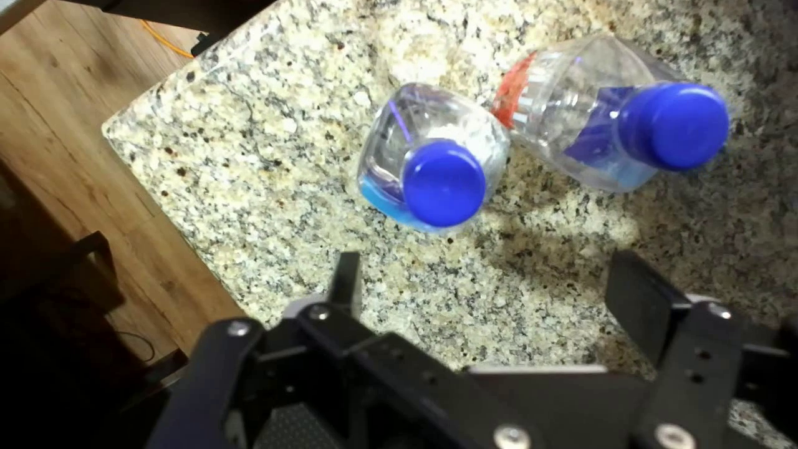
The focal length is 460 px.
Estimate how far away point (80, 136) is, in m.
1.15
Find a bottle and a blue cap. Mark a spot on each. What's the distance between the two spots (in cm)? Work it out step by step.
Bottle: pixel (596, 106), depth ≈ 18.9 cm
Blue cap: pixel (674, 114), depth ≈ 15.3 cm
Difference across the image ≈ 1.6 cm
Depth difference = 18.9 - 15.3 = 3.6 cm
Total distance = sqrt(difference across the image^2 + depth difference^2) = sqrt(1.6^2 + 3.6^2) = 3.9 cm
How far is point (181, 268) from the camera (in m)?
1.26
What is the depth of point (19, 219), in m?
1.20
